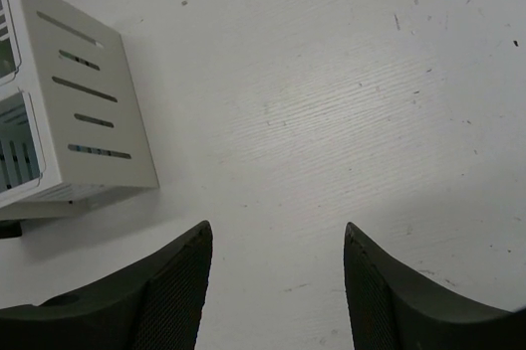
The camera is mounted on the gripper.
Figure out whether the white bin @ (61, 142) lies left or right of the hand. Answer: left
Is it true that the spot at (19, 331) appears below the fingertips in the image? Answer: yes
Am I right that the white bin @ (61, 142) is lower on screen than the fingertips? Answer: no
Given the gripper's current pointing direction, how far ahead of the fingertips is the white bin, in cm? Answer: 14.4 cm
